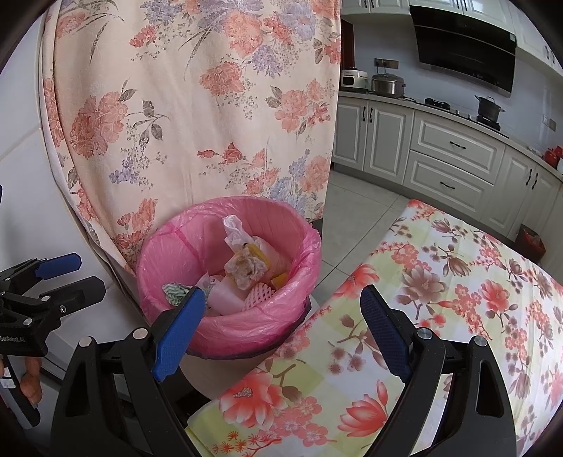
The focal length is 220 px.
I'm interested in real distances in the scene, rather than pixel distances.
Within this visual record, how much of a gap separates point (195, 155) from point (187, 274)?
219 millimetres

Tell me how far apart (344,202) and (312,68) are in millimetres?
1233

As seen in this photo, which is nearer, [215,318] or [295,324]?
[215,318]

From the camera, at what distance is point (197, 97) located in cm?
30.6

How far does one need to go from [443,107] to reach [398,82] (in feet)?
1.36

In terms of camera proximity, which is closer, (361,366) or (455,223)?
(361,366)

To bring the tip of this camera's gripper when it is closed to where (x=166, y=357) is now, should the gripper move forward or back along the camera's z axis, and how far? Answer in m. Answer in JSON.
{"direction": "back", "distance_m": 0.066}

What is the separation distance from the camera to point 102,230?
255mm

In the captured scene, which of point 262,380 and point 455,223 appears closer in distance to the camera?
point 262,380

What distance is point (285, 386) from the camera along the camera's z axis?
0.637 ft

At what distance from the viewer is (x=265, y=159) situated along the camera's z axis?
468 millimetres

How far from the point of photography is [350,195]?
5.442ft

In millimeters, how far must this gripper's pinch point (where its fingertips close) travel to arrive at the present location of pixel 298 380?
145

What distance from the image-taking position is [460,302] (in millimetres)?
236

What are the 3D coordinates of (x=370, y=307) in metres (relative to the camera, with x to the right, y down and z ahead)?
(0.044, 0.038, 0.099)

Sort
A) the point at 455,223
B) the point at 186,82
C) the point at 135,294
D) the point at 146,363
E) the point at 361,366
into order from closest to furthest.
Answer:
the point at 146,363, the point at 361,366, the point at 186,82, the point at 135,294, the point at 455,223

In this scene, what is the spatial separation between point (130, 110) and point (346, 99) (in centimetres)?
174.5

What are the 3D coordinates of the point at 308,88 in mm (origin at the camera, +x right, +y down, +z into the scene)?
(66, -365, 459)

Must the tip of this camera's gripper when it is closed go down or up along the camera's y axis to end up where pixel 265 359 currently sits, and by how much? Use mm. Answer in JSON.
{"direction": "down", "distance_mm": 113}

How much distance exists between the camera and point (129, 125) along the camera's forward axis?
9.35 inches

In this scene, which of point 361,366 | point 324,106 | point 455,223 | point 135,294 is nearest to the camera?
point 361,366

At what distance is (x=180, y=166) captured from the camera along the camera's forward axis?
0.35 metres

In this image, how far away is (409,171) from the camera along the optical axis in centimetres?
145.2

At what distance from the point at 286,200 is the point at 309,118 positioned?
0.758ft

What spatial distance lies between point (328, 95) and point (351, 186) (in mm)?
1344

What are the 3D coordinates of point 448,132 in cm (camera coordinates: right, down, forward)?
(114.4, -69.6, 105.6)

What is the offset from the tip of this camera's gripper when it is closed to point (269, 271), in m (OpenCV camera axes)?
(-0.023, 0.025, 0.207)
